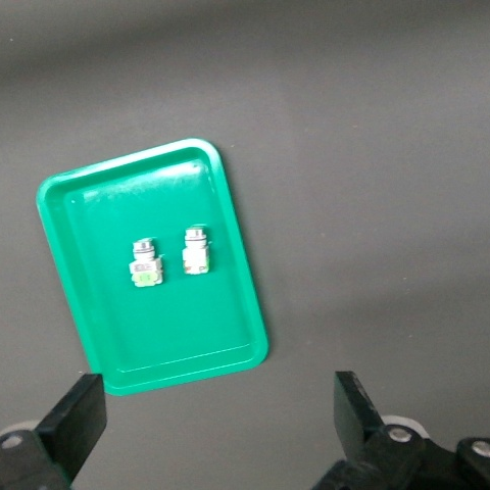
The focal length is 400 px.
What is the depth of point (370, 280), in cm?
56.5
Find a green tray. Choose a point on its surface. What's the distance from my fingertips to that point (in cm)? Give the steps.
Where the fingertips would meet: pixel (221, 399), depth: about 16.4 cm
Green tray: pixel (185, 329), depth: about 59.1 cm
Forward = object depth - fingertip depth = 59.1 - 16.4 = 42.7 cm
Right of the fingertips: about -8.0 cm
Down from the fingertips: about 5.7 cm
Straight-line distance = sqrt(forward^2 + right^2 + down^2) = sqrt(42.7^2 + (-8.0)^2 + 5.7^2) = 43.8 cm
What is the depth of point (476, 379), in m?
0.579
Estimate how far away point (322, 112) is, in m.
0.531
